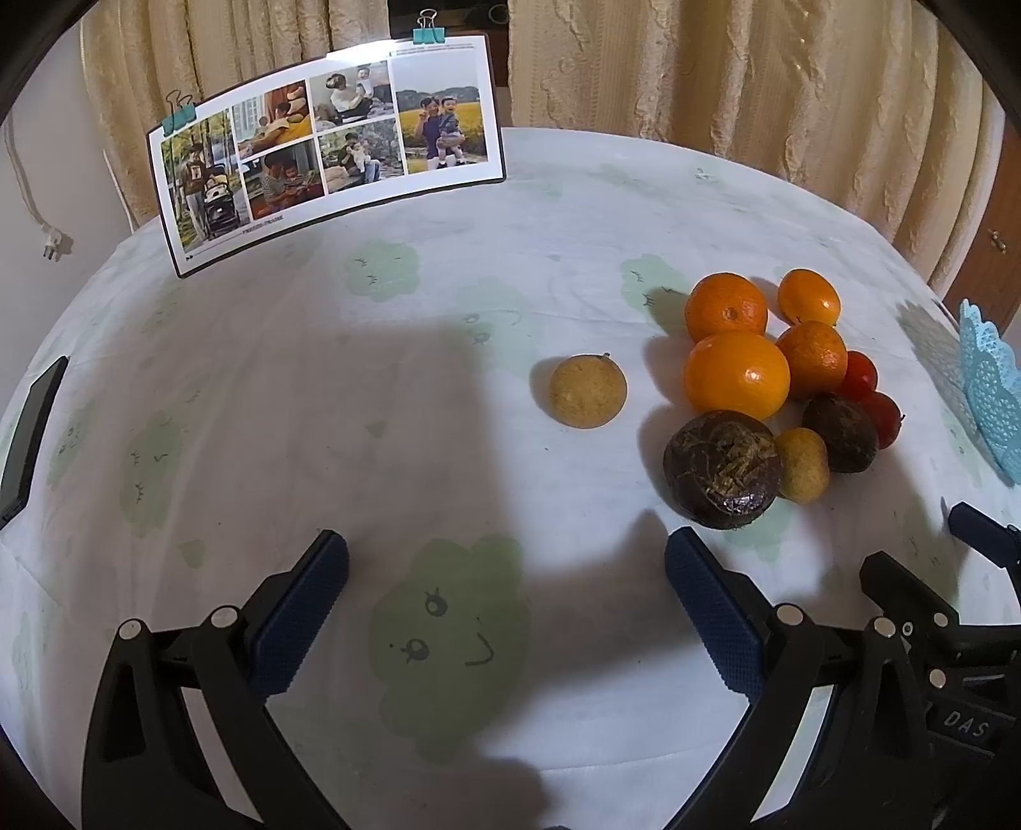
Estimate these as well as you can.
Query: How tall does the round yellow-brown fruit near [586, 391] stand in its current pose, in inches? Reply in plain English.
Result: It stands 0.8 in high.
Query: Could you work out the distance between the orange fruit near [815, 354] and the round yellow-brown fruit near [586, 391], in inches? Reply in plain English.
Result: Estimated: 4.2 in.
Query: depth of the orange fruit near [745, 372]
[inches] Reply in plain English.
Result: 4.7 in.
